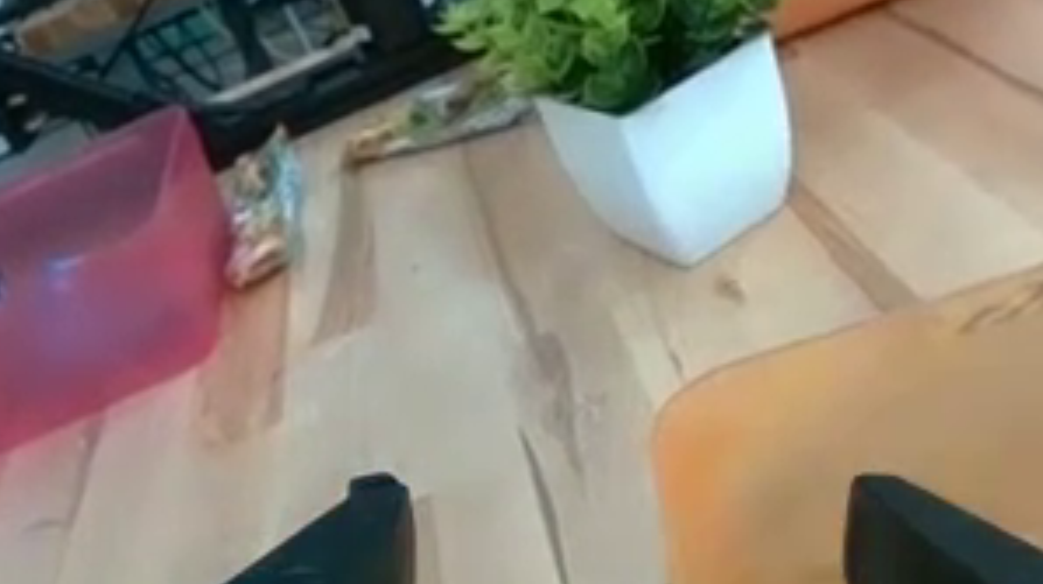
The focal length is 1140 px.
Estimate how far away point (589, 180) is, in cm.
42.6
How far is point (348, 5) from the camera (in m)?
0.705
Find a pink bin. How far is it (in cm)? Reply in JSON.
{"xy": [29, 309], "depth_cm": 47.2}
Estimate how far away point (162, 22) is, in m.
1.647
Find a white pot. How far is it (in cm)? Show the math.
Location: (680, 169)
Opposite edges: (581, 191), (789, 132)
Span in pixels = √((789 − 581)² + (191 − 132)²) = 216 px
Real span ≈ 7.9 cm
Distance = focal length × real span ÷ span in pixels = 1140 × 7.9 ÷ 216 = 41.7 cm
